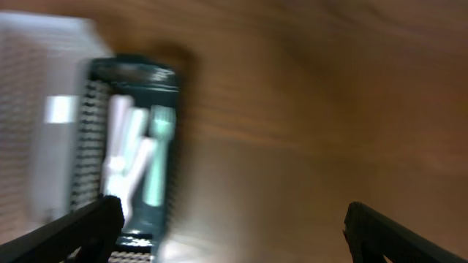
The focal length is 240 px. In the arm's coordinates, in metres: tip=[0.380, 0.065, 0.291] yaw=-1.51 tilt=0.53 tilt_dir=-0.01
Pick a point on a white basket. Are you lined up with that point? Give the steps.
White basket: at (49, 43)
Spot straight below the gripper: (224, 170)
Error right in the picture ≈ -0.282 m
Error up in the picture ≈ 0.201 m
Picture right, in the arm's axes = (cos(yaw), sin(yaw)) = (cos(-1.51), sin(-1.51)) = (0.061, -0.998)
Picture up, in the arm's axes = (-sin(yaw), cos(yaw)) = (0.998, 0.061)
Move = error right * picture right + error up * picture up = -0.282 * (0.061, -0.998) + 0.201 * (0.998, 0.061) = (0.183, 0.294) m
New position = tip + move = (0.380, 0.065) + (0.183, 0.294) = (0.563, 0.359) m
Length of the move = sqrt(0.183^2 + 0.294^2) = 0.346 m
Lined up (within 0.02 m)? 0.346 >= 0.02, so no
